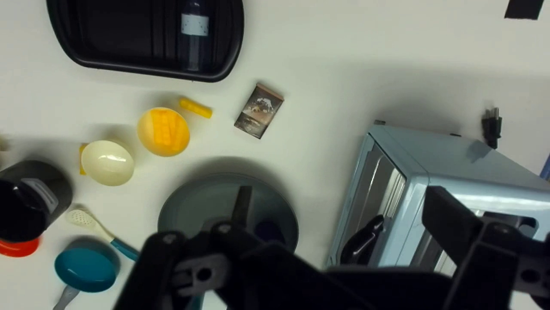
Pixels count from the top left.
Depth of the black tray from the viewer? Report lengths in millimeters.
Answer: The camera is 451 mm from the black tray.
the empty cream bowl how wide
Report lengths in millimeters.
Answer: It measures about 84 mm.
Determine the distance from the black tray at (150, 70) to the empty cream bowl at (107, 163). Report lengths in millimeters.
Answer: About 182 mm, straight-line.
